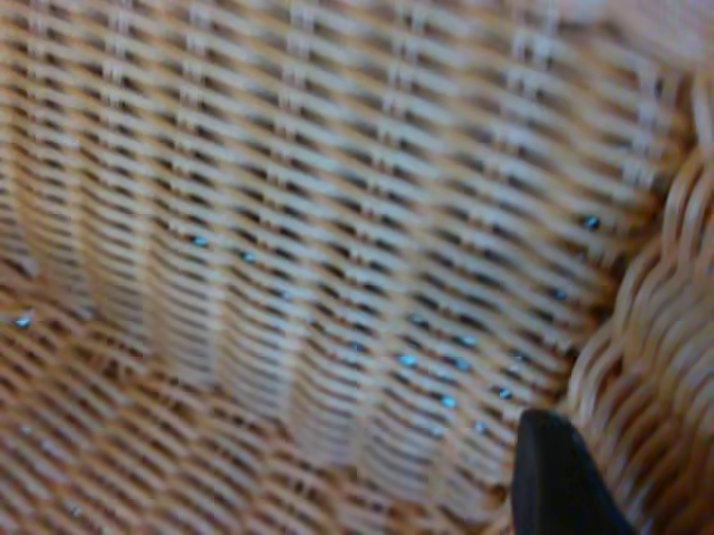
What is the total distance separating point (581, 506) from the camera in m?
0.094

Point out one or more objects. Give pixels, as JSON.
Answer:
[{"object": "orange weave", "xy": [335, 256]}]

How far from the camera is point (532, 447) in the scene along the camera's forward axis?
110 mm

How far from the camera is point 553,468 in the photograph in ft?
0.339

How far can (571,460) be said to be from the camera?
106 millimetres

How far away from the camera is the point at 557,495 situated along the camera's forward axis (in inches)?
3.79
